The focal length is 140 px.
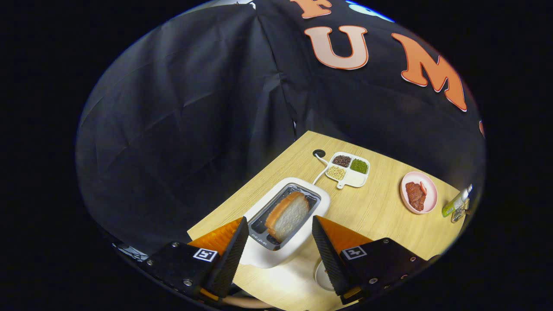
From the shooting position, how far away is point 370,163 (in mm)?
487

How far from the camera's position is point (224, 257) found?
67mm

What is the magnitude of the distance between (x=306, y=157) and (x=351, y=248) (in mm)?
521

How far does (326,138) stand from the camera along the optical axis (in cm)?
65.5

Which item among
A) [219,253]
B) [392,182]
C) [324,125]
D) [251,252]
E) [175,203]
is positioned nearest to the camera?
[219,253]

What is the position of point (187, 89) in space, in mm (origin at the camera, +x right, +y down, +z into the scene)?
(-430, -382, 466)

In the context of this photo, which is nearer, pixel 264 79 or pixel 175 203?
pixel 175 203

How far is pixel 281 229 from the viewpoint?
0.188 meters

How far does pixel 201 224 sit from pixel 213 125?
1.772ft

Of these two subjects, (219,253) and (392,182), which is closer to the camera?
(219,253)

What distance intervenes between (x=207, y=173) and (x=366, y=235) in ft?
2.575

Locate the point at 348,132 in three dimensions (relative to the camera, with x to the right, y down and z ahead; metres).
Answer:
(0.382, -0.183, 0.722)

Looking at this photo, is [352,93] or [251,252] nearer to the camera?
[251,252]

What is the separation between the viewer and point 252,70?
656 mm

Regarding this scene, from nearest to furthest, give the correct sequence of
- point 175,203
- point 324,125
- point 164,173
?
point 164,173
point 175,203
point 324,125

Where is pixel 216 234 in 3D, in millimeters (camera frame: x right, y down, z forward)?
(-56, 73, 98)

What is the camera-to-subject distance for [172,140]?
19.97 inches

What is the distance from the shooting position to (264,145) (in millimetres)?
926

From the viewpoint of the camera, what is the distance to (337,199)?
404mm

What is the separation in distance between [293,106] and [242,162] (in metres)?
0.537

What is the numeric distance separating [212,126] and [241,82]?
1.118ft

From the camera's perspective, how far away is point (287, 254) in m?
0.172

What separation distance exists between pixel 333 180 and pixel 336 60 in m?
0.625
